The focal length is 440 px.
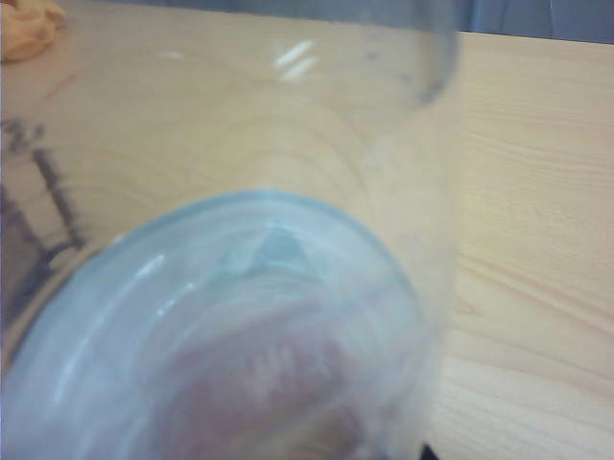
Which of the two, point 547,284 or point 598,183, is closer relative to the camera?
point 547,284

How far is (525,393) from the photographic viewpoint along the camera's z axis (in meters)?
0.182

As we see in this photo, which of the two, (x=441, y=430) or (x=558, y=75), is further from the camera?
(x=558, y=75)

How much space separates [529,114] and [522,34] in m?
1.378

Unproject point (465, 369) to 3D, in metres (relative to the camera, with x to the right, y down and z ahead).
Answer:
(0.067, 0.062, 0.192)

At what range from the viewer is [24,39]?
0.566m

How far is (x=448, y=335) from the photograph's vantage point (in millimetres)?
205

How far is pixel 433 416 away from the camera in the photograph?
179 mm

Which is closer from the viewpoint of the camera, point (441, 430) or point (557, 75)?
point (441, 430)

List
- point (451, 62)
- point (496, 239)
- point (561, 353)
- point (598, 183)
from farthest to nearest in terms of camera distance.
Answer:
1. point (451, 62)
2. point (598, 183)
3. point (496, 239)
4. point (561, 353)

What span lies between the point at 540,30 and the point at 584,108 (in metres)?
1.346

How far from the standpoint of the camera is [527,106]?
1.149 ft

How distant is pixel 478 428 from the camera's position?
173mm

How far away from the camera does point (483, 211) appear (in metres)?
0.266

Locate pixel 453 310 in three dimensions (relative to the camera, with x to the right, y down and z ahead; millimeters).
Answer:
(69, 40, 215)

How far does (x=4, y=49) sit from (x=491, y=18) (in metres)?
1.461

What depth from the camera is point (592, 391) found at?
0.588 feet

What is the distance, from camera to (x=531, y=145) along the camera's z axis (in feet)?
1.019

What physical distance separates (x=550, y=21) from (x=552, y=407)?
158.4 cm

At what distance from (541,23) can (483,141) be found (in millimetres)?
1403

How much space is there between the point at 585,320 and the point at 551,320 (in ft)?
0.050

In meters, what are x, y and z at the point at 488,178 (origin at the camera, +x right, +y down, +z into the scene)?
(0.116, -0.033, 0.288)

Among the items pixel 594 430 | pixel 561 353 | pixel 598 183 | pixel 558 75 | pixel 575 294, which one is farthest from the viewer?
pixel 558 75
